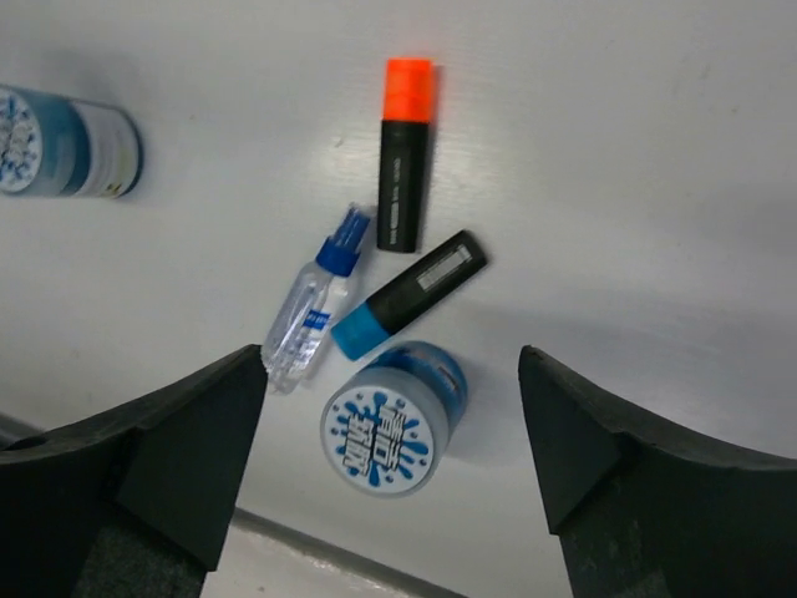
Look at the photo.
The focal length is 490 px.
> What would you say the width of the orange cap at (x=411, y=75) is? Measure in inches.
1.0 inches
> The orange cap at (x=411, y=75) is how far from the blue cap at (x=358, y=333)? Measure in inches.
5.8 inches
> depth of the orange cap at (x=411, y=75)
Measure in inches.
10.1 inches
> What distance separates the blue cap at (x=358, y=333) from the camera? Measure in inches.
11.5 inches
